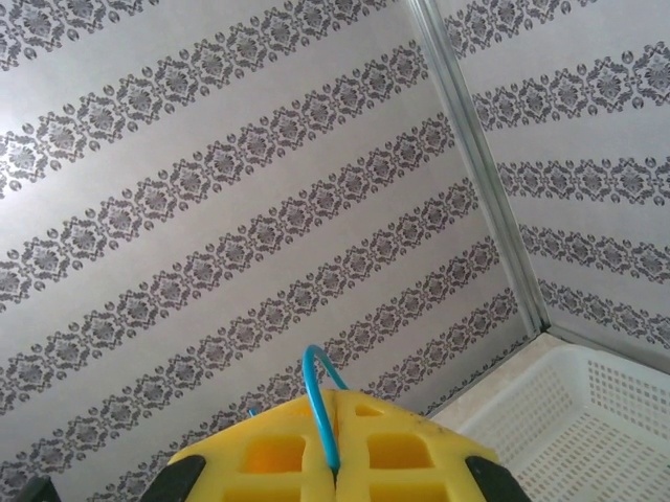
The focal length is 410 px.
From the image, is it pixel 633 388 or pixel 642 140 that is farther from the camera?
pixel 633 388

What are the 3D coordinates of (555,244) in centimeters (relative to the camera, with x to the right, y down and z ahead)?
(40.6, -2.1, 75.5)

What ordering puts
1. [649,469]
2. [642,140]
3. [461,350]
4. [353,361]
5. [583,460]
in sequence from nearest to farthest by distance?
1. [642,140]
2. [649,469]
3. [583,460]
4. [353,361]
5. [461,350]

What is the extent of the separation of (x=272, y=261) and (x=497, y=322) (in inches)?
20.47

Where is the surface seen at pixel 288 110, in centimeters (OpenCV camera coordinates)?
(-7.6, -23.7, 67.2)

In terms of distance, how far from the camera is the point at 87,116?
0.581 meters

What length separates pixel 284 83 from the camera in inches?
26.01

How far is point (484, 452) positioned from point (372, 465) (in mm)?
19

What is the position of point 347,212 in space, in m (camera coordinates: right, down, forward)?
(0.021, -0.076, 0.739)

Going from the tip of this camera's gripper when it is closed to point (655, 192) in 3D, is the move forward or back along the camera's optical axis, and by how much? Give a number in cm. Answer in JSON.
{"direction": "forward", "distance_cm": 44.2}

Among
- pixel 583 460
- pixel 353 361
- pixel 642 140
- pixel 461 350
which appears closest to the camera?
pixel 642 140

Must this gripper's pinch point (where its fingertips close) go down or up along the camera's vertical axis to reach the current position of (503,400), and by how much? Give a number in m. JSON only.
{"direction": "down", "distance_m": 0.192}

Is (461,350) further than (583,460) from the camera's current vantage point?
Yes

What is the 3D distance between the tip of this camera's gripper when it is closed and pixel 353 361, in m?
0.730

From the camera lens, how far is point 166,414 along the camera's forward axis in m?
0.704

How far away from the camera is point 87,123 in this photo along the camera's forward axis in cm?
58.3

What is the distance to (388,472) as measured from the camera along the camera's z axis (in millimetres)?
60

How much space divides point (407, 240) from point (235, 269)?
0.326 m

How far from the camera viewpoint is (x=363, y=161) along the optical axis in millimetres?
731

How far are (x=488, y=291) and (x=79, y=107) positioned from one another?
80.4 centimetres

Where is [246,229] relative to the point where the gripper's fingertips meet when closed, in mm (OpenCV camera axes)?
(-148, -79, 594)

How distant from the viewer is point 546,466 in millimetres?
613

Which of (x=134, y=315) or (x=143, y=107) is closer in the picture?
(x=143, y=107)

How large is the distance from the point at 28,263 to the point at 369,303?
21.80 inches

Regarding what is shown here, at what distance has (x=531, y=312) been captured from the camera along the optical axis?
2.946 ft

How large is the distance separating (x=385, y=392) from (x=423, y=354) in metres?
0.111

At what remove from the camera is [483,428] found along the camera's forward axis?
634 mm
